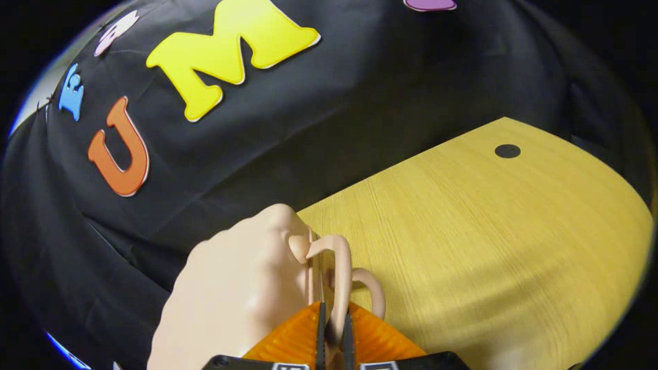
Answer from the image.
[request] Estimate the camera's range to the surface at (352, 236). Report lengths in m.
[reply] 0.344
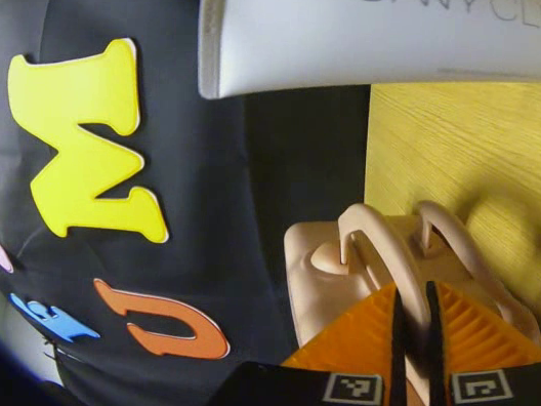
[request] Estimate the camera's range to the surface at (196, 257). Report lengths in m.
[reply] 0.589
